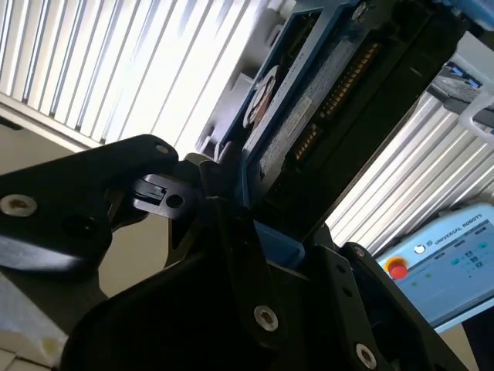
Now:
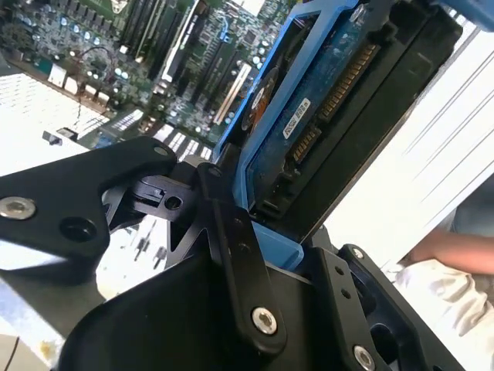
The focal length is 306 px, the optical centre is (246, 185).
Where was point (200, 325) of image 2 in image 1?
on the gripper
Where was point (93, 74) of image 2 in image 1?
out of view
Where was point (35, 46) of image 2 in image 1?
out of view
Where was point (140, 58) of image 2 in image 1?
out of view
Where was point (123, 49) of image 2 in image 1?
out of view
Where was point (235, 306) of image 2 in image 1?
on the gripper
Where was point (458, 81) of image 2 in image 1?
out of view
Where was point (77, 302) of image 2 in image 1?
on the gripper
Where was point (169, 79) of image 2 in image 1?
out of view
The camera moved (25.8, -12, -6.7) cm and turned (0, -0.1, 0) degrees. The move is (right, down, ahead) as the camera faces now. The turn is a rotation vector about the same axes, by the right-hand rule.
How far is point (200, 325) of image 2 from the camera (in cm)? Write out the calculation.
Same point in image 1: it moves with the camera, so can't triangulate
Estimated depth ~ 6.5 cm
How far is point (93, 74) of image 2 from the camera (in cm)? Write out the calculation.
Same point in image 1: out of view, so can't triangulate
Estimated depth ~ 39.1 cm
